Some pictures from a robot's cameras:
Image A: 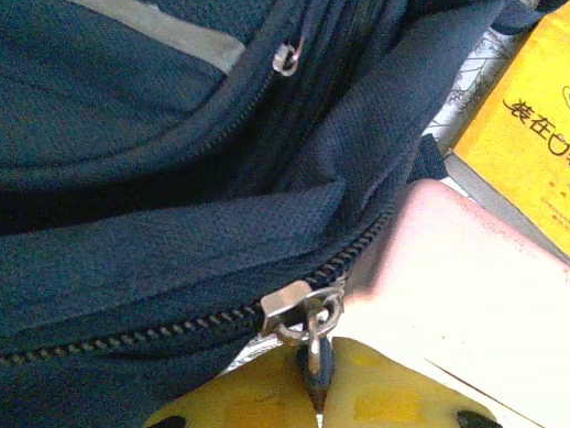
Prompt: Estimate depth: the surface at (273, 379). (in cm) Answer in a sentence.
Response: The distance from the camera to the surface at (273, 379) is 7.6 centimeters.

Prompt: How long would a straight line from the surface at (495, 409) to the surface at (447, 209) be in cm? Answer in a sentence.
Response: The estimated distance from the surface at (447, 209) to the surface at (495, 409) is 9.7 centimeters.

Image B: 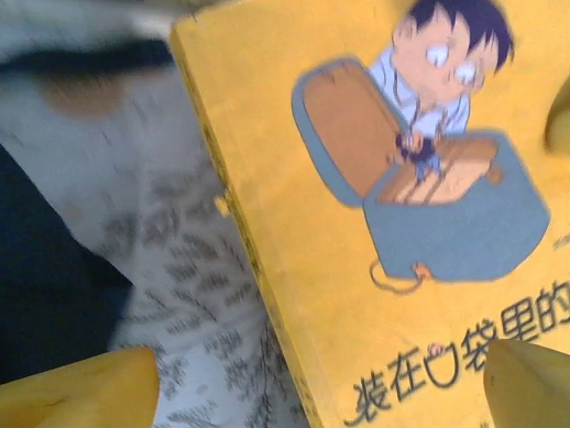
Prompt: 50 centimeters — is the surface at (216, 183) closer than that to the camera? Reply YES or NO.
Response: YES

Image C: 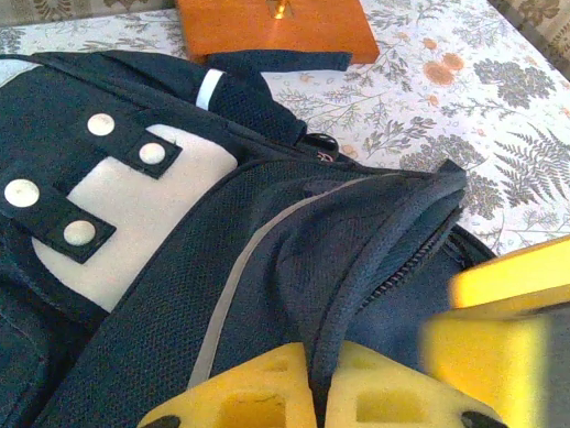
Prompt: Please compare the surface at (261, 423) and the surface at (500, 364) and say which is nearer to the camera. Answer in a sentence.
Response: Of the surface at (261, 423) and the surface at (500, 364), the one in front from the camera's view is the surface at (261, 423).

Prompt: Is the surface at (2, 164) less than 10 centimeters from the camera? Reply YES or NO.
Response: NO

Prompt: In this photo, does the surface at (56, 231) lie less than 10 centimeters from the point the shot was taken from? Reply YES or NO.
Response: NO

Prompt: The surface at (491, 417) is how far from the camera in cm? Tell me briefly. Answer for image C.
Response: The depth of the surface at (491, 417) is 6.0 centimeters.

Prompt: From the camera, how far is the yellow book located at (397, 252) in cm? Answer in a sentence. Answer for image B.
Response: The yellow book located at (397, 252) lies at roughly 15.3 centimeters from the camera.

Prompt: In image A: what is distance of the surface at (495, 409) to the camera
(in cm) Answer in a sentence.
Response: The camera is separated from the surface at (495, 409) by 19.0 centimeters.

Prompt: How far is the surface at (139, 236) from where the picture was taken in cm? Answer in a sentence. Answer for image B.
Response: Relative to the camera, the surface at (139, 236) sits at a depth of 22.3 centimeters.

